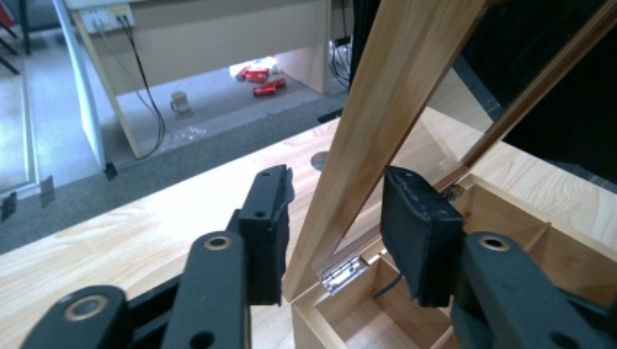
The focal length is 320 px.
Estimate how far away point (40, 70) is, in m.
2.441
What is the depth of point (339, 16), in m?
1.836
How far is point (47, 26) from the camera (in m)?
3.066
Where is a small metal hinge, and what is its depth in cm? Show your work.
Location: (339, 277)
Edge pixels: (325, 287), (360, 261)
Size in pixels = sqrt((360 - 325)^2 + (287 - 261)^2) = 44 px
Actual size: about 3.4 cm
Depth = focal length * actual size / size in pixels = 320 * 3.4 / 44 = 24.7 cm
